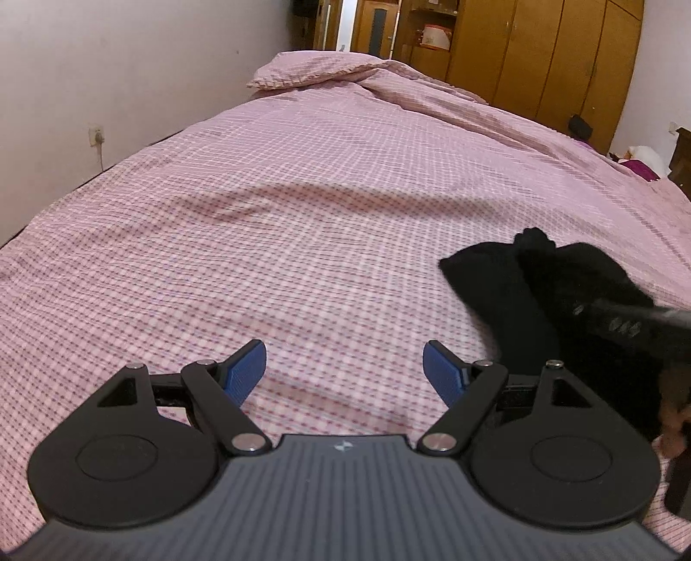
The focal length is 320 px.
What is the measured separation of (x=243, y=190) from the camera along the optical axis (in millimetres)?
317

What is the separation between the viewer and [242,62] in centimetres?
189.6

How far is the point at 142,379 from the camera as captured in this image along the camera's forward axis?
0.08 metres

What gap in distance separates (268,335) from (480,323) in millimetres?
164

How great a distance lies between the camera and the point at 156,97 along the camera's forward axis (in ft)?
4.29

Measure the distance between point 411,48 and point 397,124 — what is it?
244.2cm

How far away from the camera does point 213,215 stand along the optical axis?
0.30 meters

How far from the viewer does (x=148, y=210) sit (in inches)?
11.10

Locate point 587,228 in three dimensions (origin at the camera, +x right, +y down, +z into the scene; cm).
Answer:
(39.4, -7.2, 41.8)

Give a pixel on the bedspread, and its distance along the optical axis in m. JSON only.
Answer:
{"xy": [302, 216], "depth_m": 0.327}

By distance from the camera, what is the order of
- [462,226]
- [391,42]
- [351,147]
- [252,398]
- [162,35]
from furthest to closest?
[391,42] → [162,35] → [351,147] → [462,226] → [252,398]

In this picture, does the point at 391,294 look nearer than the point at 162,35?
Yes

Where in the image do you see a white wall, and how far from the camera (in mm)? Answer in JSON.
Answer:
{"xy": [108, 86], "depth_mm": 978}

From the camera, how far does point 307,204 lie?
33.2cm

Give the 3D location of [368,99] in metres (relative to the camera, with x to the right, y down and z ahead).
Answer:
(0.064, -0.463, 0.780)

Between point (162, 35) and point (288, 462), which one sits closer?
point (288, 462)

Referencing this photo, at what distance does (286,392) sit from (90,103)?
4.989 feet

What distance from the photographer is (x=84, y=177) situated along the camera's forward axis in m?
1.06

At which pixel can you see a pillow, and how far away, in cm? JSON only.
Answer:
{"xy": [320, 69], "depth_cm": 80.5}

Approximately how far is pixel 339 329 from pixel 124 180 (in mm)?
340
